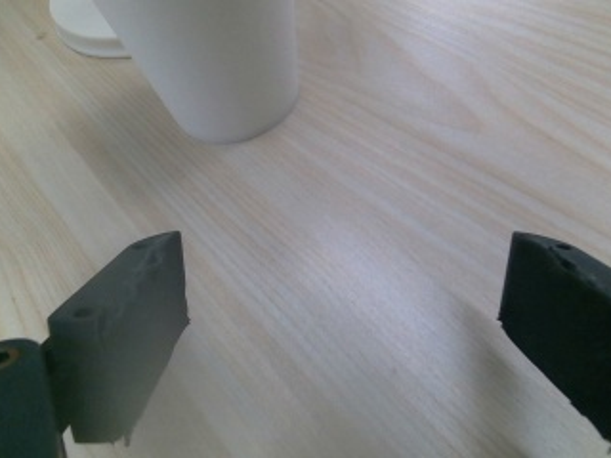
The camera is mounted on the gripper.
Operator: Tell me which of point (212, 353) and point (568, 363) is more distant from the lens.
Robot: point (212, 353)
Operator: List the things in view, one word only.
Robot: Cup
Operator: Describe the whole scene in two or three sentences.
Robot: A smooth white, cup-like object stands on a pale wood-grain surface near the top of the view, with part of another white, rounded object beside it at the upper left. Two dark gripper fingers reach in from the lower left and the right. Nothing is held between them.
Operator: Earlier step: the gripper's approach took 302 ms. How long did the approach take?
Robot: 302 ms
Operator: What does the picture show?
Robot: It shows a gripper's dark, open fingers over a light wooden surface with a white cup-like object at the top.
